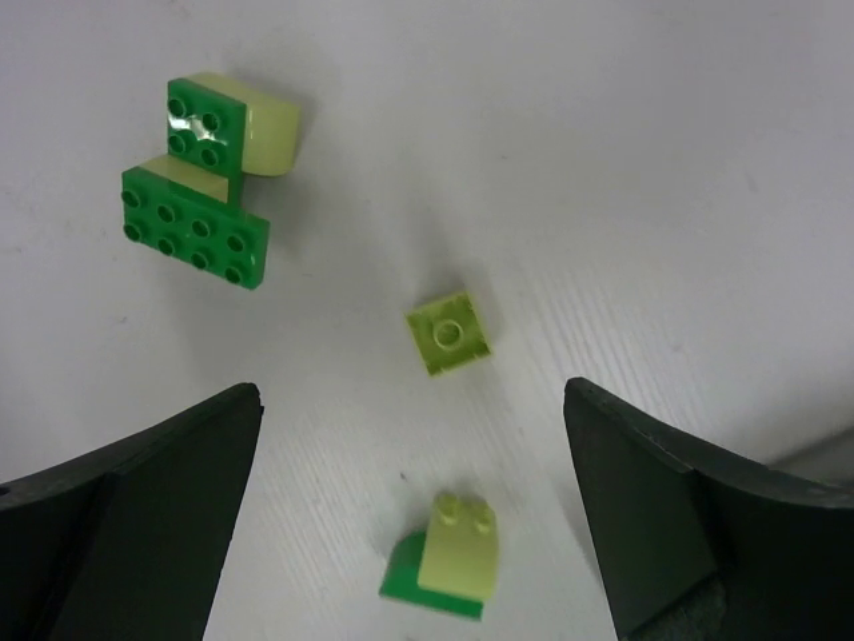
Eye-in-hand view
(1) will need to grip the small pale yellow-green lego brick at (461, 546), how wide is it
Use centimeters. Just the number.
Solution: 3.1
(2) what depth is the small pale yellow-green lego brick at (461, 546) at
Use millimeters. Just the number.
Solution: 226
